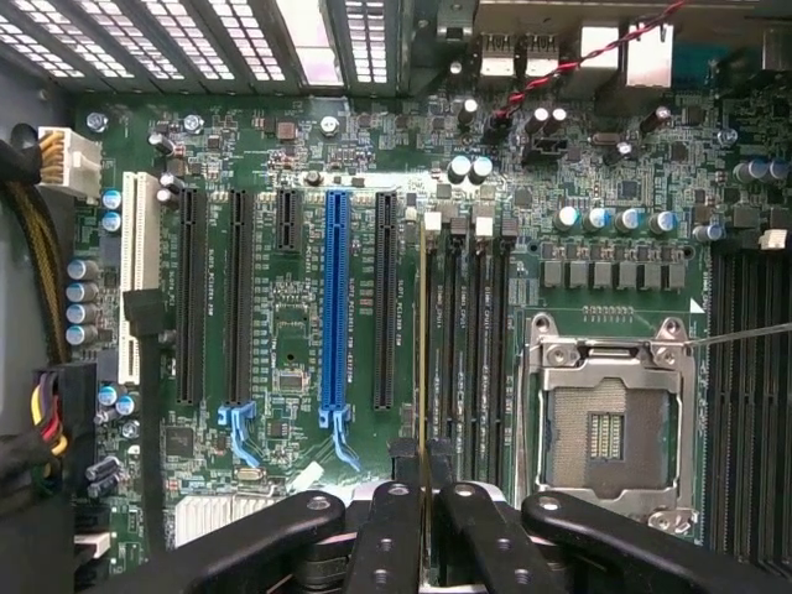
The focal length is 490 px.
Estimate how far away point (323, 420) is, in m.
0.197
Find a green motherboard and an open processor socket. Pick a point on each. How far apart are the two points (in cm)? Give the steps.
Green motherboard: pixel (297, 309), depth ≈ 20.8 cm
Open processor socket: pixel (603, 426), depth ≈ 20.6 cm
Difference across the image ≈ 13.9 cm
Depth difference = 20.8 - 20.6 = 0.2 cm
Total distance = √(difference across the image² + depth difference²) = √(13.9² + 0.2²) = 13.9 cm
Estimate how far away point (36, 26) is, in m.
0.159
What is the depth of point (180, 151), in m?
0.206
